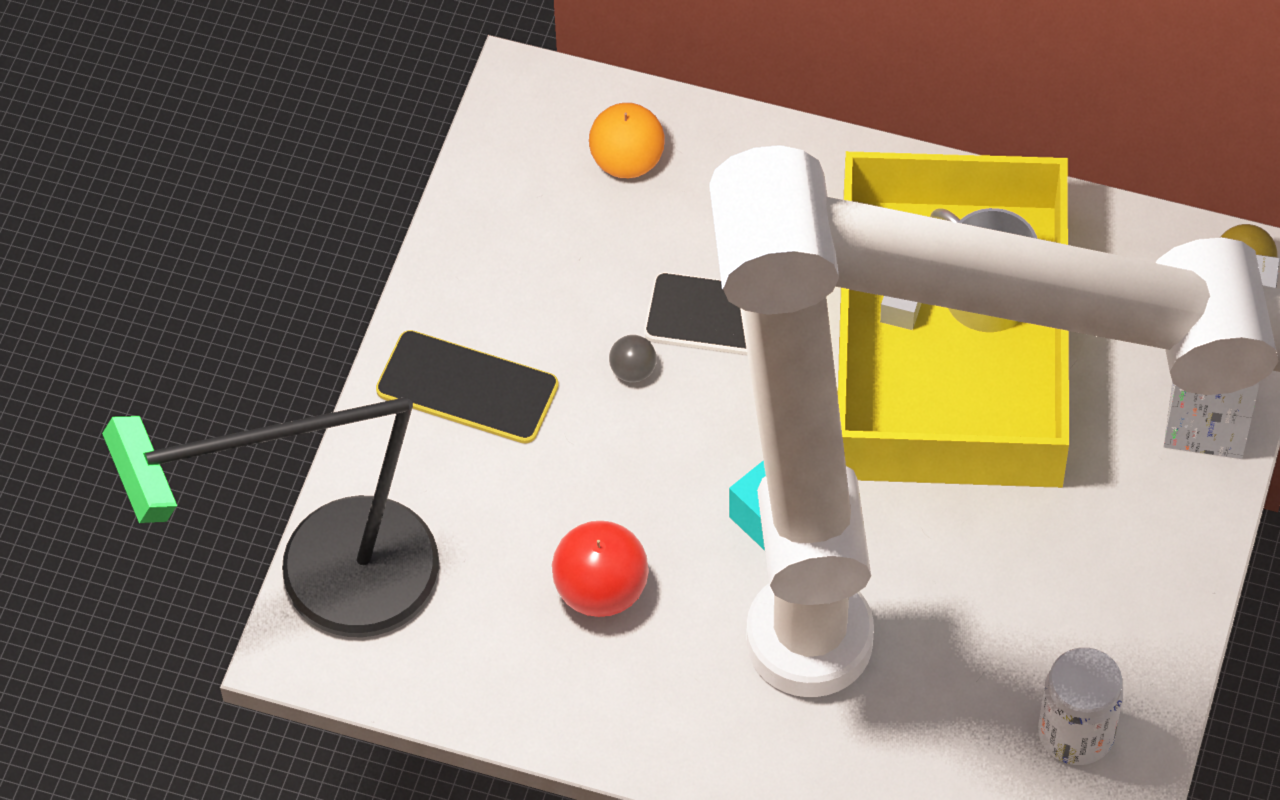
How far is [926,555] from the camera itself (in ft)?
10.960

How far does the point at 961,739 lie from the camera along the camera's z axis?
10.658 ft

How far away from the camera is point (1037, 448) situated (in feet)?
10.881

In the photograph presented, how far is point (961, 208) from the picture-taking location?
3523 mm

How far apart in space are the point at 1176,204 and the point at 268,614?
91.5 centimetres

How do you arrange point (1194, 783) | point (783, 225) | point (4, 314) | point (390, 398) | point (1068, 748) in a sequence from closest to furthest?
point (783, 225)
point (1068, 748)
point (390, 398)
point (1194, 783)
point (4, 314)

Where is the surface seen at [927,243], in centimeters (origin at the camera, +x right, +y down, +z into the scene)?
(20.7, -11.3, 276.7)

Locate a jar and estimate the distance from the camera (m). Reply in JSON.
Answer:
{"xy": [1081, 706], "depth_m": 3.149}

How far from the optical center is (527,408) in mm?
3415

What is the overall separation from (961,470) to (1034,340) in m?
0.165

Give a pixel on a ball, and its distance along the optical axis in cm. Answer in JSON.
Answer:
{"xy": [632, 358], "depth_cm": 340.3}

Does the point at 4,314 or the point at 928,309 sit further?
the point at 4,314

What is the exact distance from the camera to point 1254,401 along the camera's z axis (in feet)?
10.822

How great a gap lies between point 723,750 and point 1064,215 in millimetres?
585

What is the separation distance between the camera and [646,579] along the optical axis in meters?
3.291

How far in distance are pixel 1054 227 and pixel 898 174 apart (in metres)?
0.153

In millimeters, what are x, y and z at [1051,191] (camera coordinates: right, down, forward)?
(375, -190, 3498)

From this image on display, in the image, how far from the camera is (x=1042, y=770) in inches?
127.26

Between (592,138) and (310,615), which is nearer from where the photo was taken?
(310,615)
